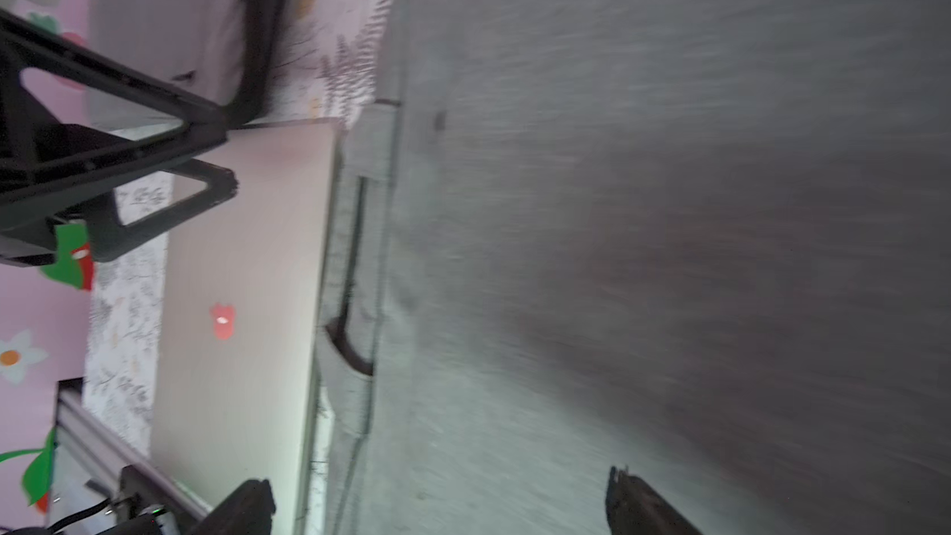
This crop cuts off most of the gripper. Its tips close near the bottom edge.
[request] How much more forward travel do the fingers need to be level with the silver laptop @ (235, 400)?
a) 8.3 cm
b) 19.6 cm
c) 12.7 cm
[reply] b)
[request] Sideways adjustment for the silver laptop @ (235, 400)?
a) 18.1 cm left
b) 18.1 cm right
[reply] a)
